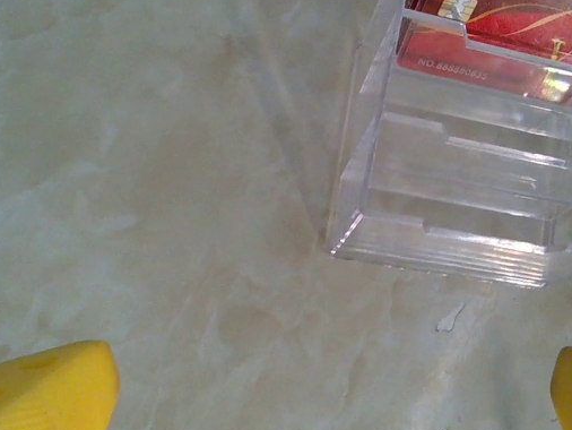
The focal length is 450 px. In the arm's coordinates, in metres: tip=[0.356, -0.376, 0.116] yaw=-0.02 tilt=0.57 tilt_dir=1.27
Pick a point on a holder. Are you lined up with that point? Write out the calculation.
Holder: pixel (504, 178)
Going straight down, the gripper lands at: (294, 305)
Error right in the image ≈ 0.096 m
Error up in the image ≈ 0.057 m
Image right, in the arm's axes = (cos(yaw), sin(yaw)) = (cos(-0.02), sin(-0.02)) = (1.000, -0.020)
Image up, in the arm's axes = (-sin(yaw), cos(yaw)) = (0.020, 1.000)
Move = error right × image right + error up × image up = 0.096 × (1.000, -0.020) + 0.057 × (0.020, 1.000) = (0.097, 0.055) m
Target = tip + move = (0.356, -0.376) + (0.097, 0.055) = (0.453, -0.321) m
Distance to move = √(0.097² + 0.055²) = 0.112 m
Lined up (within 0.02 m)? 0.112 ≥ 0.02, so no
